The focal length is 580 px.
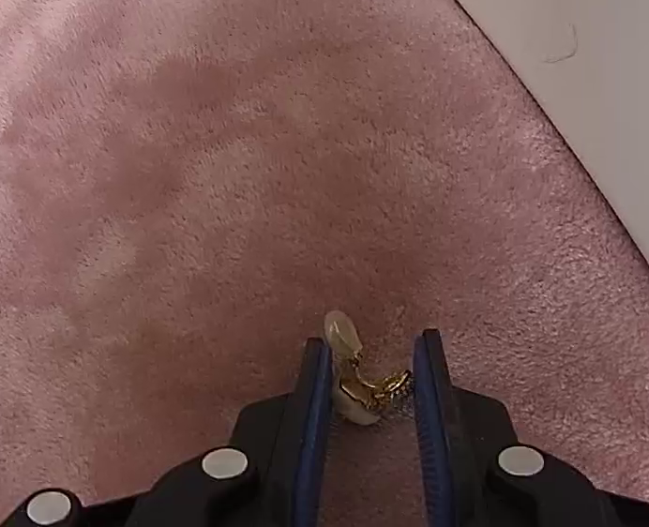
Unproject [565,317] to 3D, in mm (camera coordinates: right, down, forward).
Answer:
(58, 14, 130)

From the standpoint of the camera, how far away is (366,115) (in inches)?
6.44

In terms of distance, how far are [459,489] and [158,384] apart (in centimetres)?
7.8

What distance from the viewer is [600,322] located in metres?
0.128

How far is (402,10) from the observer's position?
18.7 centimetres

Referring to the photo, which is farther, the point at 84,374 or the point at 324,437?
the point at 84,374

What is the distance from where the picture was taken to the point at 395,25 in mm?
183

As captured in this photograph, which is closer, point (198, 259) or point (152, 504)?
point (152, 504)

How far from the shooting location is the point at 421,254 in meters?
0.143

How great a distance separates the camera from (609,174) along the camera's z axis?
0.446 ft

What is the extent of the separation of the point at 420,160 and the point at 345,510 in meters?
0.094

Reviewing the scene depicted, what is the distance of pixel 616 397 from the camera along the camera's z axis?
0.118 m

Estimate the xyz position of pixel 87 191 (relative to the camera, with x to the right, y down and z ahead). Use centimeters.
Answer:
(-7.0, -2.0, 15.9)

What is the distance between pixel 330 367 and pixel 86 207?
8.9 cm

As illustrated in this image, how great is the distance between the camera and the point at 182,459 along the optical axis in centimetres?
12.1

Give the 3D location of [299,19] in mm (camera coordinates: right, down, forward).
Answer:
(-9, -82, 182)

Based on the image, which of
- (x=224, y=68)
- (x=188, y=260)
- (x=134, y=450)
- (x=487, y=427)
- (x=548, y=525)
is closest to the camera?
(x=548, y=525)

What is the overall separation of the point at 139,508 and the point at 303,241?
8.6 centimetres

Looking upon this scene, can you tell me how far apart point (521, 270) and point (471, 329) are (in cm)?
2.1

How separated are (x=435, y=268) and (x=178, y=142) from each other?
0.082 meters

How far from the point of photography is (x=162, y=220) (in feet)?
0.502

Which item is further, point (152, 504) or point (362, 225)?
point (362, 225)

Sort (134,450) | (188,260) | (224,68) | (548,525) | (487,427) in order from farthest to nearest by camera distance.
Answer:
(224,68) → (188,260) → (134,450) → (487,427) → (548,525)
